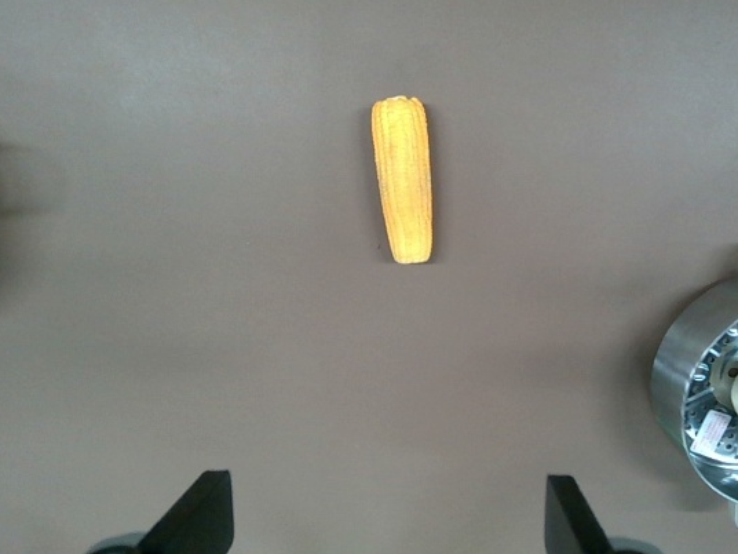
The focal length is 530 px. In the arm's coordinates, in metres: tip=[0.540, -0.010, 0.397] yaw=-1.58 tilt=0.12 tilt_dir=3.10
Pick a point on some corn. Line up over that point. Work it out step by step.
Corn: at (399, 131)
Going straight down, the gripper lands at: (416, 262)
Gap right in the image ≈ -0.012 m
Gap up in the image ≈ 0.127 m
Image right, in the arm's axes = (cos(yaw), sin(yaw)) = (cos(-1.58), sin(-1.58)) = (-0.009, -1.000)
Image up, in the arm's axes = (-sin(yaw), cos(yaw)) = (1.000, -0.009)
Move = gap right × image right + gap up × image up = -0.012 × (-0.009, -1.000) + 0.127 × (1.000, -0.009) = (0.127, 0.011) m
Goal = tip + move = (0.540, -0.010) + (0.127, 0.011) = (0.667, 0.001) m
Length of the move = √(0.127² + 0.011²) = 0.127 m
Lined up before moving (within 0.02 m)? 0.127 ≥ 0.02, so no
